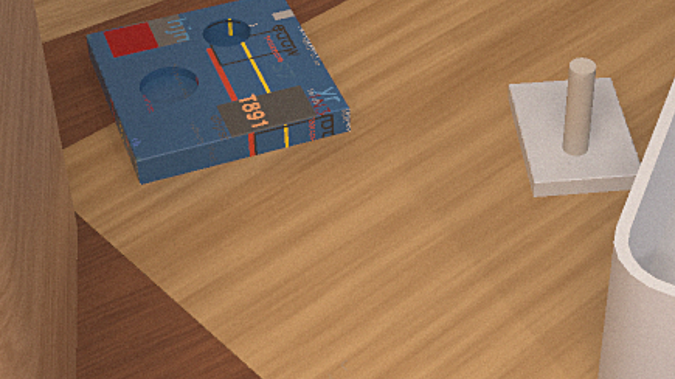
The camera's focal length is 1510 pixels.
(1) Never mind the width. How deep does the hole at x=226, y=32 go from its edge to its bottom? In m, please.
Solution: 0.010
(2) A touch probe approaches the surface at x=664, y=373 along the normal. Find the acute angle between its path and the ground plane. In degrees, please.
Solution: 0
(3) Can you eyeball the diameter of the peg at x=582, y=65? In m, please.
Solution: 0.011
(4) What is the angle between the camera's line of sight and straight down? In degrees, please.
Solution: 48
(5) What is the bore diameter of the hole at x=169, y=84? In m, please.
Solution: 0.025
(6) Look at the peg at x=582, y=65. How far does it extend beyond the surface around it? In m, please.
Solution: 0.042
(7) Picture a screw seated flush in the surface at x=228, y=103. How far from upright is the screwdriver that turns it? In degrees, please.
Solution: 0
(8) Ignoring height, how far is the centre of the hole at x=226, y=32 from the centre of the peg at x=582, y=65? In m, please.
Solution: 0.168
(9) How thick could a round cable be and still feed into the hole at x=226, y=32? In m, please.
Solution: 0.022
